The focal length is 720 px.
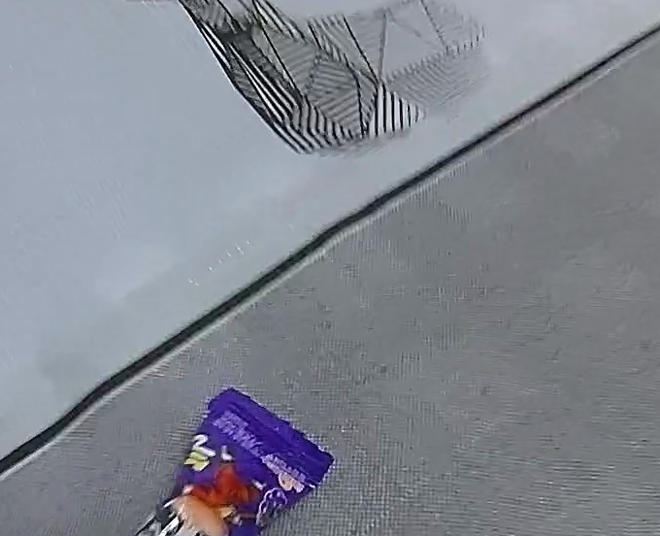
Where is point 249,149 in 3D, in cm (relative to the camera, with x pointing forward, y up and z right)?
(28.1, 4.6, -3.0)

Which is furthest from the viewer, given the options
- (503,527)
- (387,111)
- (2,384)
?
(387,111)

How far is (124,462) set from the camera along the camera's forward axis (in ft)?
0.681

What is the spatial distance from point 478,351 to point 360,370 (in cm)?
3.8

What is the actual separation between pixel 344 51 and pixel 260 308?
129 millimetres

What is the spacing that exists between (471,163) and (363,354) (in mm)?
101

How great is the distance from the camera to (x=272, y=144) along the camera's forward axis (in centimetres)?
28.4

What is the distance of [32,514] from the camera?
0.197 m

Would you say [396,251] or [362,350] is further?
[396,251]

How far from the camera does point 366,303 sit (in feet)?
0.792

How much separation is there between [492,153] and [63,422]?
192 mm

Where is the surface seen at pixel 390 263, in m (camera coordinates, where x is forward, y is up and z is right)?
(0.252, 0.002, 0.021)

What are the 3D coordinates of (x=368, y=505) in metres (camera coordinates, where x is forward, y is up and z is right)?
(0.193, -0.064, 0.012)

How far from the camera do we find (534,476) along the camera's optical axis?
195 millimetres

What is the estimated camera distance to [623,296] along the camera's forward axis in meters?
0.235

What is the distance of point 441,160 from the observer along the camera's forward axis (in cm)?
28.6

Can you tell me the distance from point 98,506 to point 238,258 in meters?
0.101

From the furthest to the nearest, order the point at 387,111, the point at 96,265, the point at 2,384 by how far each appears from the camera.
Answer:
the point at 387,111 → the point at 96,265 → the point at 2,384

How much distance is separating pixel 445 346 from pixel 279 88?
0.424ft

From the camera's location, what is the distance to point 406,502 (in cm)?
19.3

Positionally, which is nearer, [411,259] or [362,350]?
[362,350]

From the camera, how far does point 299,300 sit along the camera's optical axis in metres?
0.244

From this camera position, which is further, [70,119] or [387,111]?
[387,111]
